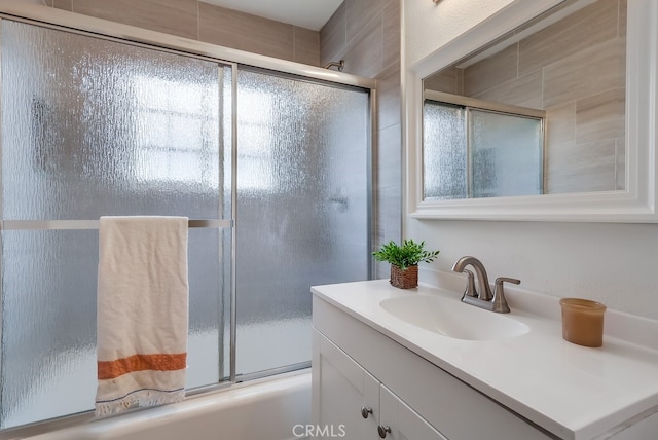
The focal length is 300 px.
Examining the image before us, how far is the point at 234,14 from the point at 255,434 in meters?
2.33

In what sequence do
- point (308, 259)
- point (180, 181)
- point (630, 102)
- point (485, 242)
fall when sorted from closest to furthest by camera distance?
point (630, 102) < point (485, 242) < point (180, 181) < point (308, 259)

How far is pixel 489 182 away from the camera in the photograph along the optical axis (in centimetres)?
97

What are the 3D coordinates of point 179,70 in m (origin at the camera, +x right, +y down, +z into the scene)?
(-0.63, -0.63, 1.24)

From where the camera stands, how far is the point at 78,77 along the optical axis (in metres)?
1.10

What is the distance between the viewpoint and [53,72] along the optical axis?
1068 millimetres

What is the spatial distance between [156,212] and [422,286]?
1121 mm

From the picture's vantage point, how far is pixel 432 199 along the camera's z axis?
3.94 ft

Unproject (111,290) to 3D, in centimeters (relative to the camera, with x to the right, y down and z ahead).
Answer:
(-77, 25, 105)

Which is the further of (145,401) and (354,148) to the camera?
(354,148)

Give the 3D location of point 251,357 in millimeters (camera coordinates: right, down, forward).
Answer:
(-363, 641, 1382)

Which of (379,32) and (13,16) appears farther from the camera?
(379,32)

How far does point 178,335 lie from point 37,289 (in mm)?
523

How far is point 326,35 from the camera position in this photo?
205cm

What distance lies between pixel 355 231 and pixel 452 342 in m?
0.98

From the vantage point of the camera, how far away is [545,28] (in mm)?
809

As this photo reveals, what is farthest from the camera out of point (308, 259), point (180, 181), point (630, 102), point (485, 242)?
point (308, 259)

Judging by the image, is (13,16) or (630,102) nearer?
(630,102)

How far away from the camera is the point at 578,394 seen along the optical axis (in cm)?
46

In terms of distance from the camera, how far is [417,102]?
1.27 m

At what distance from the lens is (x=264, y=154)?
139 cm

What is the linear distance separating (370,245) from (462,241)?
1.95 ft

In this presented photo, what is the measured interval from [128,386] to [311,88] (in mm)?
1486
